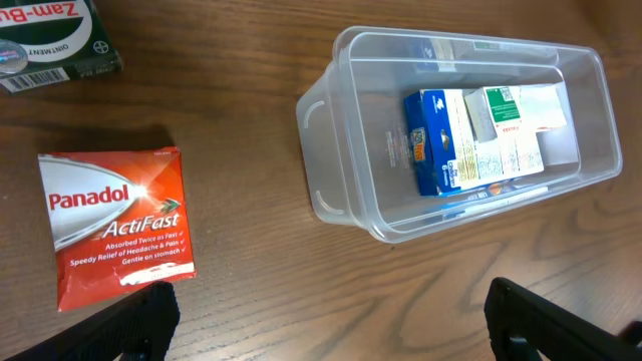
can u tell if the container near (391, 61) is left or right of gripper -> right
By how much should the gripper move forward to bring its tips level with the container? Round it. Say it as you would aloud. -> nineteen centimetres
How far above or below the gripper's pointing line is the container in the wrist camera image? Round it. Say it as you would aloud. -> up five centimetres
